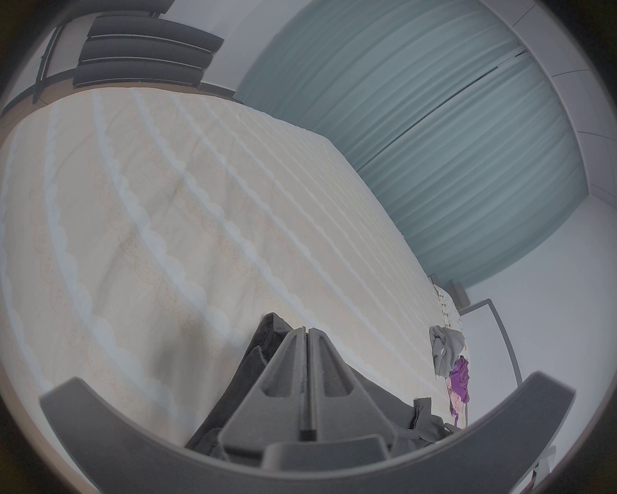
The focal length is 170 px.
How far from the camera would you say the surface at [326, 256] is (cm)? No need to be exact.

29

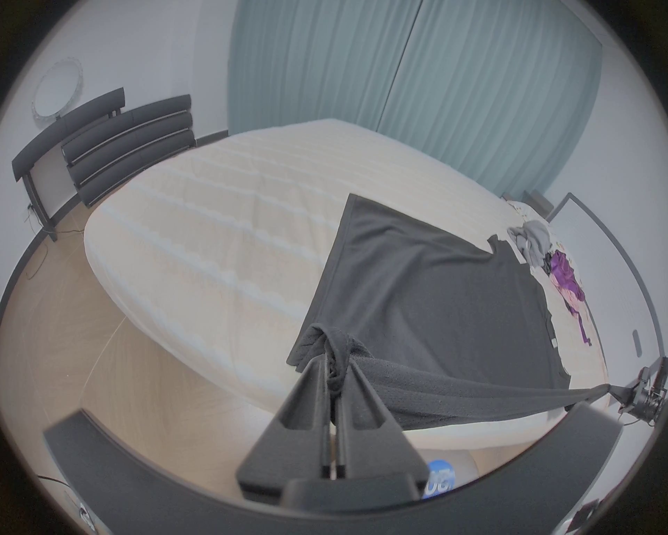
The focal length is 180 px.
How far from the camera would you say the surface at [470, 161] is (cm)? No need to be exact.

118

